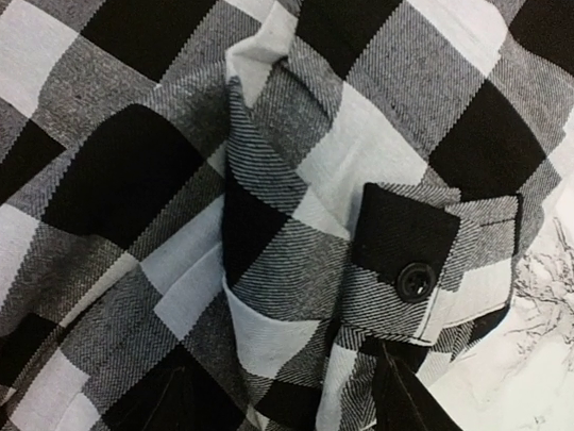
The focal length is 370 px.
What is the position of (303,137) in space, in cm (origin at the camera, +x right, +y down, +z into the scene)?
(0.5, -2.2, 10.4)

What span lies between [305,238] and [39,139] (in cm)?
10.3

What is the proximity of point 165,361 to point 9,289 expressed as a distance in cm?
5.0

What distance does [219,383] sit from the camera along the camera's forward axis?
10.7 centimetres

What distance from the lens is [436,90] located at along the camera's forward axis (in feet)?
0.368

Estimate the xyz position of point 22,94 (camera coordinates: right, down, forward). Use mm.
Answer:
(-101, -46, 110)

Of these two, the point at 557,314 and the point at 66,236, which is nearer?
the point at 66,236

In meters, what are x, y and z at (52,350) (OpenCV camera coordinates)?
(-0.078, 0.046, 0.100)

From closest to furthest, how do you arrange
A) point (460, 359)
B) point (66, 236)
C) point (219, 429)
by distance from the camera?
point (66, 236) → point (219, 429) → point (460, 359)

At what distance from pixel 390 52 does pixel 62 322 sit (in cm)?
14.5

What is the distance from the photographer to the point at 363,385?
102mm

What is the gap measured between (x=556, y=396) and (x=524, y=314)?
2.79 inches

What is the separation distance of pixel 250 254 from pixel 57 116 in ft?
0.293

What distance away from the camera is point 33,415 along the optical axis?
0.299ft

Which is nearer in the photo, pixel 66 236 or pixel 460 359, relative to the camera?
pixel 66 236

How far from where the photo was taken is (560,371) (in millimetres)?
157

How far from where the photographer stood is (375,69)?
11.0cm

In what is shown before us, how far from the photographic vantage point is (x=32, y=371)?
0.326 feet

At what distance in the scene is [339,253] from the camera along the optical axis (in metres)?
0.102

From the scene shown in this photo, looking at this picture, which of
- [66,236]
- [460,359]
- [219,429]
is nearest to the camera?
[66,236]

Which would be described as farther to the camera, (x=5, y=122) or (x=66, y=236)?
(x=5, y=122)

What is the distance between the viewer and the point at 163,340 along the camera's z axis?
0.334ft

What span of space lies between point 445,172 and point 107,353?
125 millimetres
